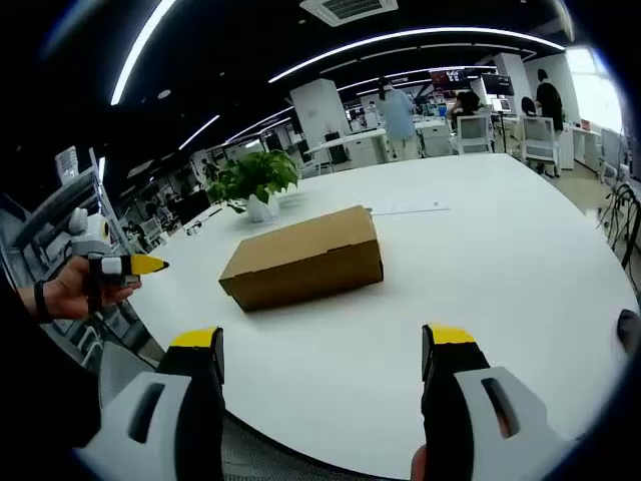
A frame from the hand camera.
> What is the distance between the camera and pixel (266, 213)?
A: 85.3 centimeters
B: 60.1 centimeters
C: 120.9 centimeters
A
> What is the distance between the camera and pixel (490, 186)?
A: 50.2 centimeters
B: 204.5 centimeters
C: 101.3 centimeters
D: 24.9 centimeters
A
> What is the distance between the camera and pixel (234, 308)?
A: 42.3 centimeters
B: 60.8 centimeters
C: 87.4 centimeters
A
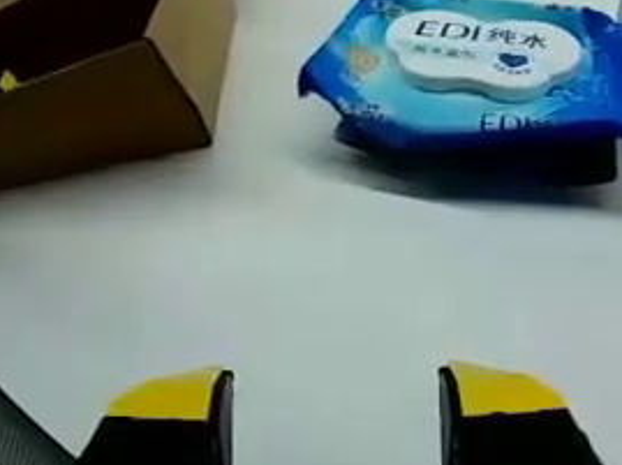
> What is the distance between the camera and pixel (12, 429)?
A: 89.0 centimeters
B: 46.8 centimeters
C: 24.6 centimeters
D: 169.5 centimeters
C
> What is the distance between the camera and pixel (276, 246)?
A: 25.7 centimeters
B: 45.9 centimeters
A
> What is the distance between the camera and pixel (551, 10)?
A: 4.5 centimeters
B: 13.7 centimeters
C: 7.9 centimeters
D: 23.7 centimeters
D
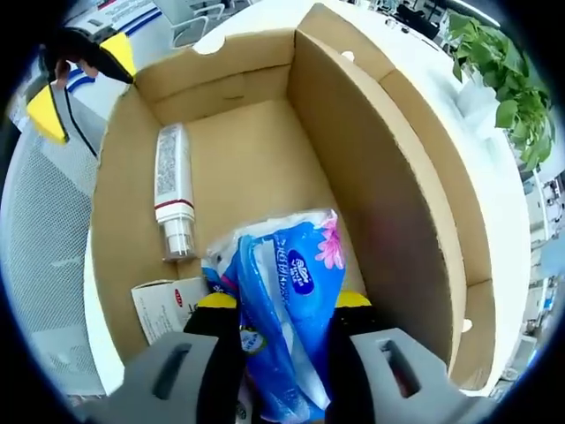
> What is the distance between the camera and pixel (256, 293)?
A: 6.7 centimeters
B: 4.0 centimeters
A
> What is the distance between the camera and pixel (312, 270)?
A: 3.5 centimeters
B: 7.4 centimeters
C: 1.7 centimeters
B
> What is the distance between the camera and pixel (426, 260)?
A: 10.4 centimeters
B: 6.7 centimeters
B
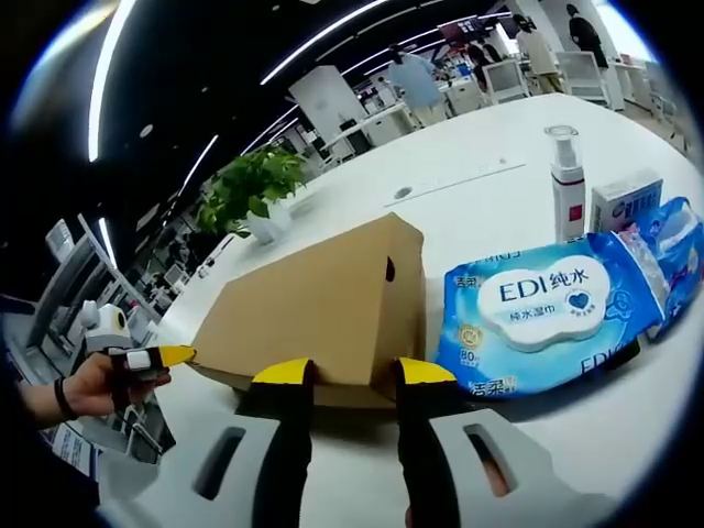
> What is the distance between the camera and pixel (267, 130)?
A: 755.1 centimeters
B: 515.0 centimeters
B
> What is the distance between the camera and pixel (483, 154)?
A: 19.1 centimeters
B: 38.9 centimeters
B
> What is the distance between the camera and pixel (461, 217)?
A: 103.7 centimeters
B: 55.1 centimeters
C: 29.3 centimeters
C
